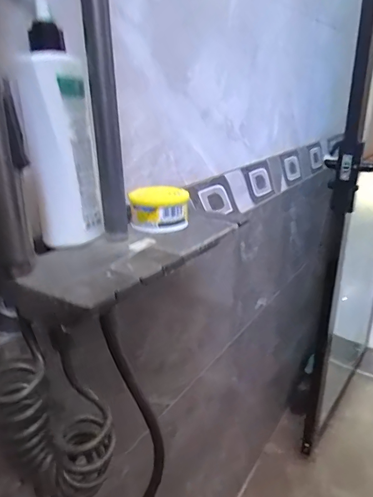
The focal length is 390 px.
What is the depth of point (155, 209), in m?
0.426
